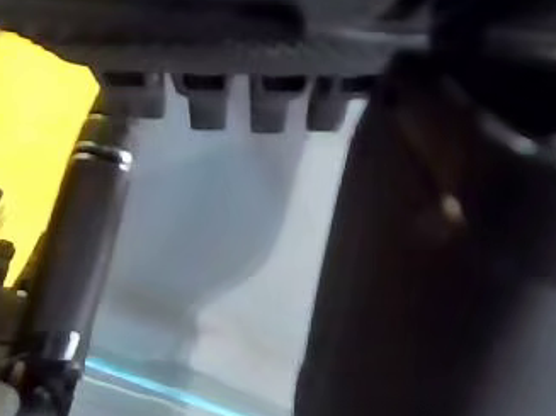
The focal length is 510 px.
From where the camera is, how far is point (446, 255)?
53 millimetres

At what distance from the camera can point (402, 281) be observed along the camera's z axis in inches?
2.27

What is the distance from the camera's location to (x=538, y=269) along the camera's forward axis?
1.91 inches

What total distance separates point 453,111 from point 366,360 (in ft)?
0.100

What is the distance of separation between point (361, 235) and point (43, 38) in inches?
1.85

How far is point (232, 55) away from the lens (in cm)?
6.8

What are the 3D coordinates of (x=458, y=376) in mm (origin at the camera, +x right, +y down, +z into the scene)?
(18, 17, 53)

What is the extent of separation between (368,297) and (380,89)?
0.025 meters

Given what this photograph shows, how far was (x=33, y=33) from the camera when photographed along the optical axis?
0.197ft

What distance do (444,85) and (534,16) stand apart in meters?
0.011

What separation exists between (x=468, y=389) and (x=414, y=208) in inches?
0.73

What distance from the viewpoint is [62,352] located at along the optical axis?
0.588ft

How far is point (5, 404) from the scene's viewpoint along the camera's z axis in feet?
0.520

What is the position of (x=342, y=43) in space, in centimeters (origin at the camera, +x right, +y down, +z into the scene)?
(0.8, -2.0, 6.1)

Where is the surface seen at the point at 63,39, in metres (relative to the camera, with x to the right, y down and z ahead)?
(-0.027, -0.021, 0.062)

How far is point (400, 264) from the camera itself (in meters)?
0.057

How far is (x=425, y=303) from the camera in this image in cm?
5.5

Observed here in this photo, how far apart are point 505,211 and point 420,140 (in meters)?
0.011
